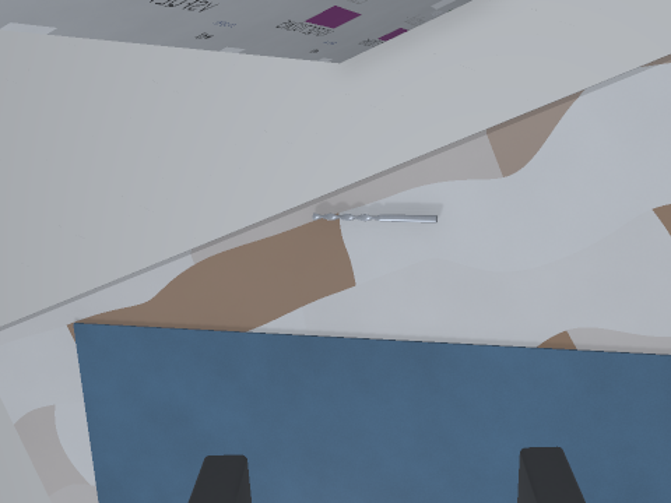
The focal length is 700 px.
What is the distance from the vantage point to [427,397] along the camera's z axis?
1.058 feet

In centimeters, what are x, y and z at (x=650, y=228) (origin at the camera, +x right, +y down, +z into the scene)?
(12.7, -0.9, 27.6)

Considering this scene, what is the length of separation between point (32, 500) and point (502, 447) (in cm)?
170.1

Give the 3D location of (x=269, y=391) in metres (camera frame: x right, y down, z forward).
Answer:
(-0.033, 0.069, 0.349)

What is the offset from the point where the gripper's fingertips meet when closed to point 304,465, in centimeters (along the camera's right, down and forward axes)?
(-2.5, 6.4, 22.2)

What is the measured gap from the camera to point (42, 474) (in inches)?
16.16

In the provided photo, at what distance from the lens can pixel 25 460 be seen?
1.705 meters

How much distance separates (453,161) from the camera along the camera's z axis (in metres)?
0.296

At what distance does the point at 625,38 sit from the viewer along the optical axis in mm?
1094

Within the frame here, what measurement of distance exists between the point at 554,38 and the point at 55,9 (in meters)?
0.841

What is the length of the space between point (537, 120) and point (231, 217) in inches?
45.02

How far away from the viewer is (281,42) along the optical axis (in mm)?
914

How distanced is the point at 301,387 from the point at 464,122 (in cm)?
94.0

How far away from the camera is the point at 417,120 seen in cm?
123.0

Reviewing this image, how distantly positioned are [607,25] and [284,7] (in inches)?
23.76

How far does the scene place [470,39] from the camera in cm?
117.1

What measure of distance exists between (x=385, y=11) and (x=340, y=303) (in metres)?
0.745

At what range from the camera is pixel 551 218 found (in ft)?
0.945

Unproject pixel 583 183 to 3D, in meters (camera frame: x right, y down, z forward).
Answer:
(0.101, -0.028, 0.281)
